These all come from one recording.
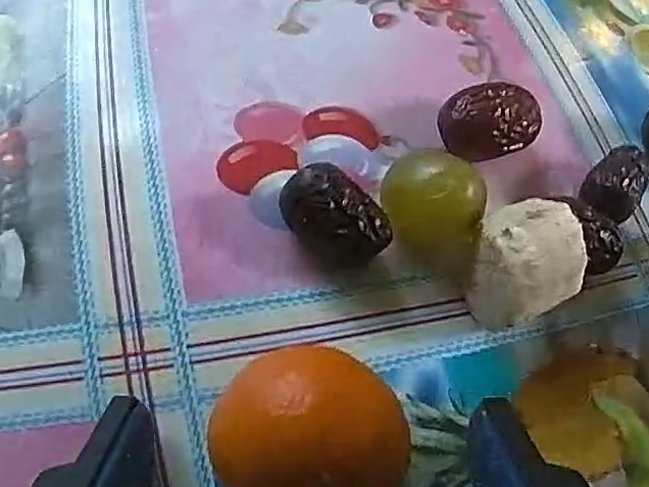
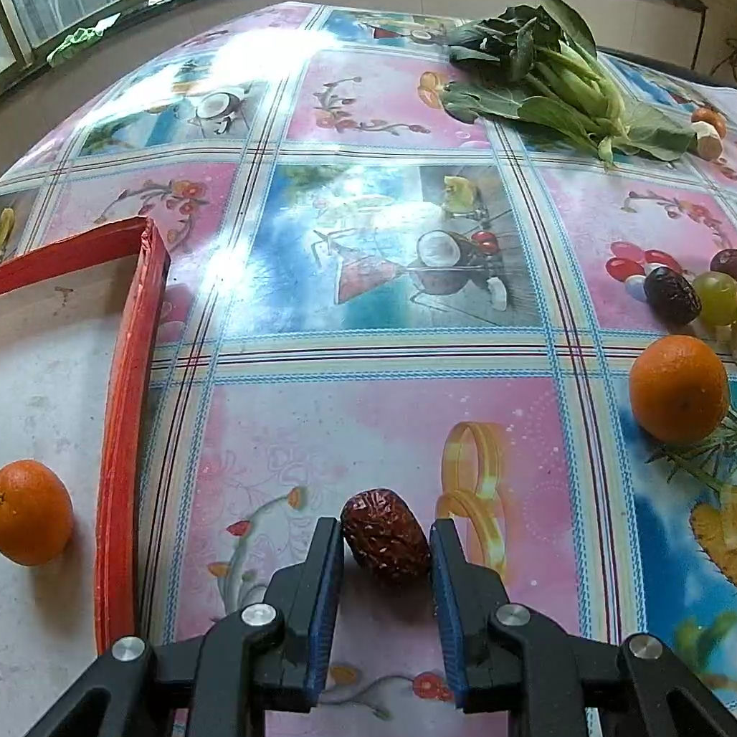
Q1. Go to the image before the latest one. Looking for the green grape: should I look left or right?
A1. right

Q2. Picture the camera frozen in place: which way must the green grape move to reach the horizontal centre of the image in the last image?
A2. left

